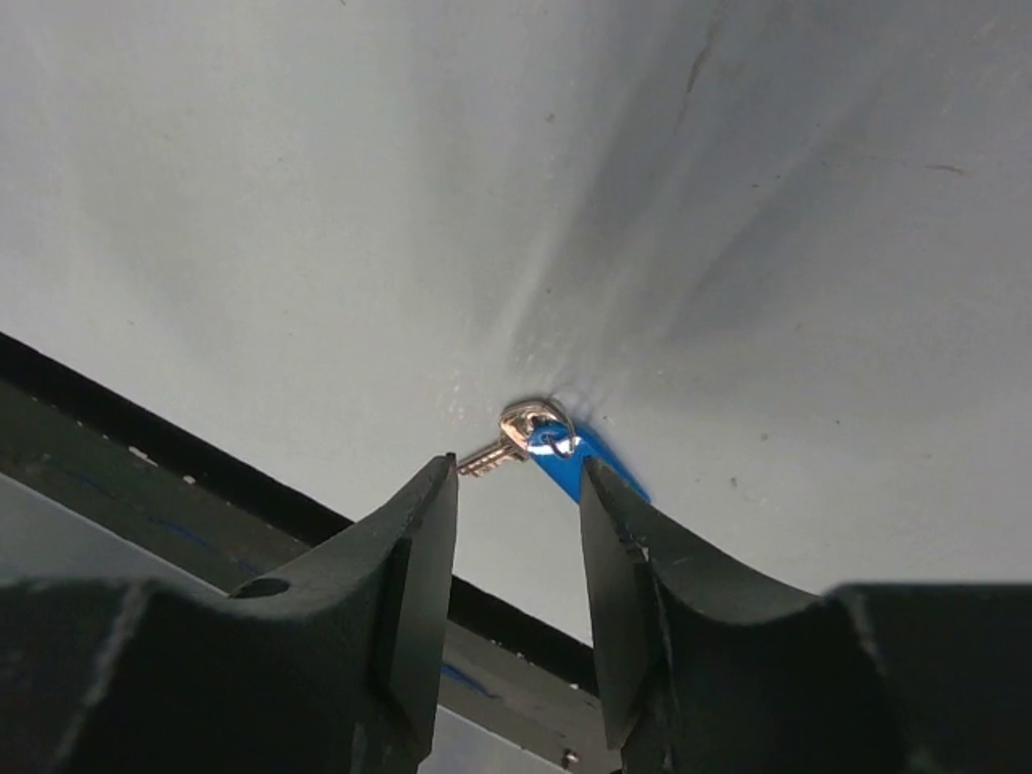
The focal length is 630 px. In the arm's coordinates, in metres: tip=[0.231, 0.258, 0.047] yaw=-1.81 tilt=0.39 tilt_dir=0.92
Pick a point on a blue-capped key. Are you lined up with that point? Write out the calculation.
Blue-capped key: at (550, 439)
Where the gripper would land: (560, 379)
Gap right in the image ≈ 0.000 m
Gap up in the image ≈ -0.020 m
Image right, in the arm's axes = (cos(yaw), sin(yaw)) = (cos(-1.81), sin(-1.81)) = (-0.237, -0.972)
Image up, in the arm's axes = (-sin(yaw), cos(yaw)) = (0.972, -0.237)
Move = gap right · image right + gap up · image up = 0.000 · (-0.237, -0.972) + (-0.020) · (0.972, -0.237) = (-0.019, 0.005) m
Goal = tip + move = (0.231, 0.258) + (-0.019, 0.005) = (0.212, 0.263) m
Length of the move = √((-0.019)² + 0.005²) = 0.01965 m
Lined up (within 0.02 m)? 0.01965 < 0.02, so yes
